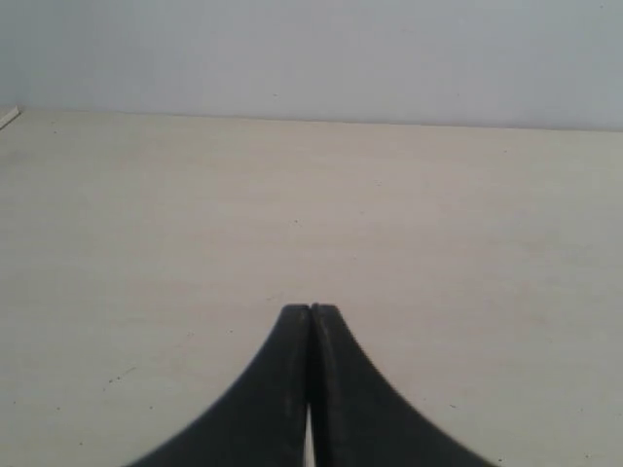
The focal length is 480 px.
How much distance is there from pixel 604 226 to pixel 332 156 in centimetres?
30.6

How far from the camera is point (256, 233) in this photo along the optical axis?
0.461 metres

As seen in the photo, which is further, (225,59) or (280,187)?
(225,59)

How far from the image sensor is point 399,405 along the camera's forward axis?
0.075m

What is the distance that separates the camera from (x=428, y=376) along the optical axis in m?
0.333

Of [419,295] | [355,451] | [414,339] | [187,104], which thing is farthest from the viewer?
[187,104]

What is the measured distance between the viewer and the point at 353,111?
692 mm

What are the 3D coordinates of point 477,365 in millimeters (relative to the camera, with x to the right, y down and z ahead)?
(119, 109, 342)

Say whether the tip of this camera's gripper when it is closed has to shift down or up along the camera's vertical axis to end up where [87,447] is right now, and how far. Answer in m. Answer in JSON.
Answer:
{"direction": "down", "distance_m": 0.107}

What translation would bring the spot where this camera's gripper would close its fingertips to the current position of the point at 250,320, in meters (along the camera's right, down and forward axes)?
(-0.047, 0.052, 0.249)

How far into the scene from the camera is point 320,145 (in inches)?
24.79

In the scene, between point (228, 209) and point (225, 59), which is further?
point (225, 59)

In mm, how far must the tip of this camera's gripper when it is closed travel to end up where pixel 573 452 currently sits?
258

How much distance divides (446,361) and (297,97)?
446 millimetres

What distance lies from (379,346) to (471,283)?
11.3 centimetres

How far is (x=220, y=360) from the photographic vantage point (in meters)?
0.339

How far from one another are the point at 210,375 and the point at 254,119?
438 millimetres

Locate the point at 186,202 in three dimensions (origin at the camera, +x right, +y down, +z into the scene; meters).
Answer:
(-0.130, -0.010, 0.503)

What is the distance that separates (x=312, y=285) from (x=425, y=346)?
0.103 metres

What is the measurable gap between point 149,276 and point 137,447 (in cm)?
15.1

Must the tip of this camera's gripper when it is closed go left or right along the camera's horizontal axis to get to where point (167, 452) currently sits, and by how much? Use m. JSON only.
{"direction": "left", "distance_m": 0.019}

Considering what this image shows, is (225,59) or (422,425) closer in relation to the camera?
(422,425)

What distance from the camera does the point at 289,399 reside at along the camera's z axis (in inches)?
2.97

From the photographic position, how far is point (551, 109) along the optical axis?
0.695 metres

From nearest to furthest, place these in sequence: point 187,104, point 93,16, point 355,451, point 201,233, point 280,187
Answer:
point 355,451 < point 201,233 < point 280,187 < point 93,16 < point 187,104

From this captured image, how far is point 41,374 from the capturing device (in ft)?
1.069

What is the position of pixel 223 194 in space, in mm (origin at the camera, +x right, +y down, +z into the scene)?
(-94, -19, 520)
